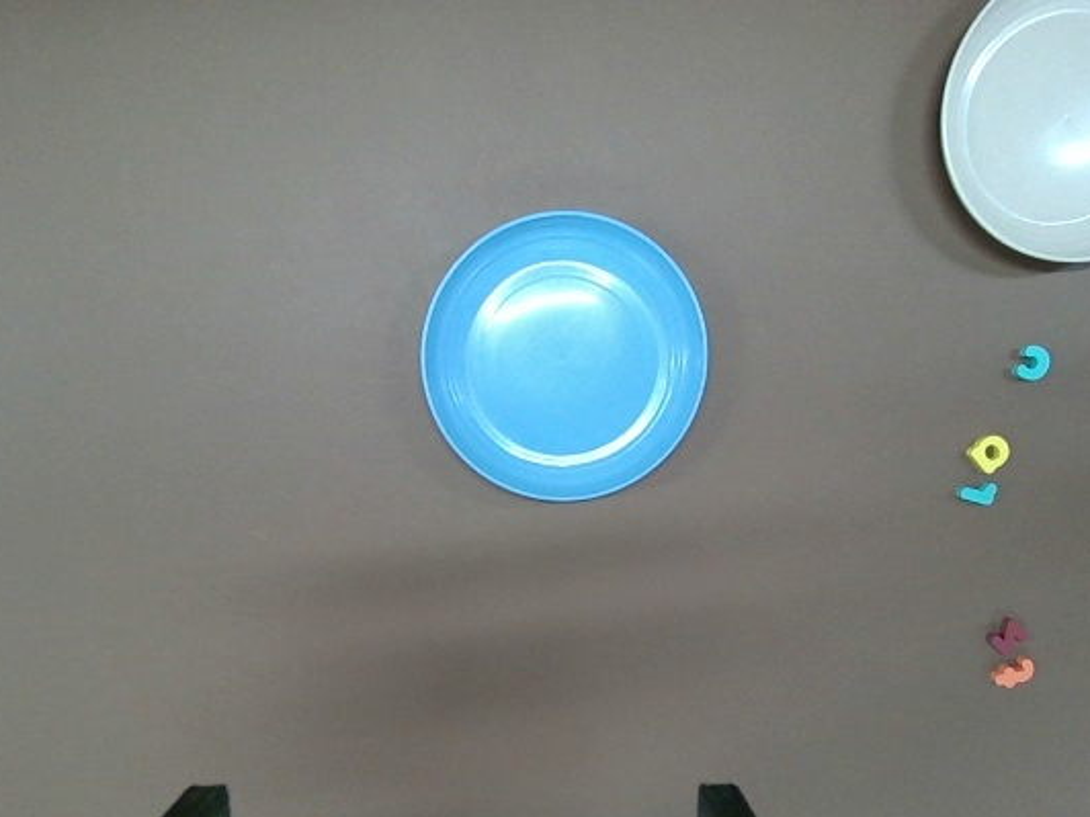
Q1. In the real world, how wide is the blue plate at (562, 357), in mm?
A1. 197

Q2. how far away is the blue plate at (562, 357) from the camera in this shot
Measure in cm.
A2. 56.5

